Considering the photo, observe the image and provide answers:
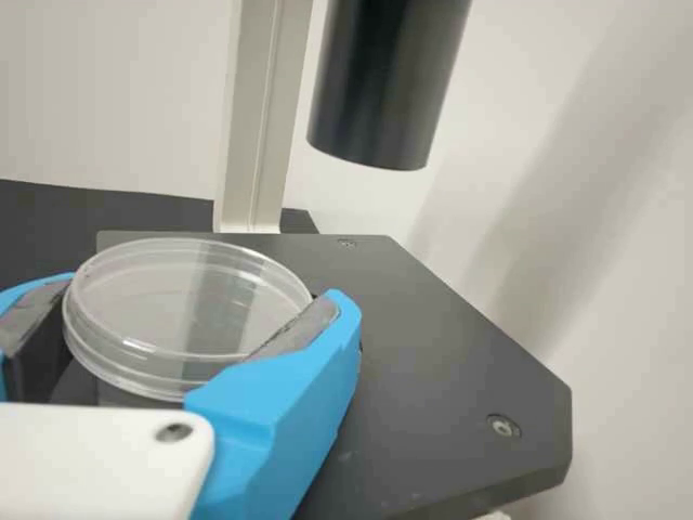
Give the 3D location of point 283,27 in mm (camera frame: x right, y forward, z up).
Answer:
(-35, 263, 128)

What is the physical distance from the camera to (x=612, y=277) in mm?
260

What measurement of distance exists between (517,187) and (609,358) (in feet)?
0.40

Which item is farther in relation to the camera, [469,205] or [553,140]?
[469,205]

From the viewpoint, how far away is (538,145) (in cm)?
30.3

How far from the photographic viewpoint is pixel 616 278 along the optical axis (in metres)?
0.26

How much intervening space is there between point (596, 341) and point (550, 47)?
7.06 inches

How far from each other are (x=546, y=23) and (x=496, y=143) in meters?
0.08

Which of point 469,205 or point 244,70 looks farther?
point 469,205

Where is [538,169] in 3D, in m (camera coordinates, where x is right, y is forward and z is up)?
(0.123, 0.304, 0.057)

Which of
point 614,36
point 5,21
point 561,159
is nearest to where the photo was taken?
point 614,36

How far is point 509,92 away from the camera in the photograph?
32.5 cm

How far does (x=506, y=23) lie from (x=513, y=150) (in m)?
0.09

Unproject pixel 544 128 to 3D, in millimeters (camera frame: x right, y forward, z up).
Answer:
(124, 299, 82)

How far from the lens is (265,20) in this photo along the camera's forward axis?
0.26 m

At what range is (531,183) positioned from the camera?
0.31 m

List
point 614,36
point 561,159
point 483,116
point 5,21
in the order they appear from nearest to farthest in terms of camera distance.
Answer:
1. point 614,36
2. point 561,159
3. point 483,116
4. point 5,21

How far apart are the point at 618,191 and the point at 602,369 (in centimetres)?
9.8

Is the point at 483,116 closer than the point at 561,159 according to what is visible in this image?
No

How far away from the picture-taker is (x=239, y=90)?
26.8cm

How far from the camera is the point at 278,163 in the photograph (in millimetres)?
308

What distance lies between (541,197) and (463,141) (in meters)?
0.09

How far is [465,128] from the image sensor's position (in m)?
0.37
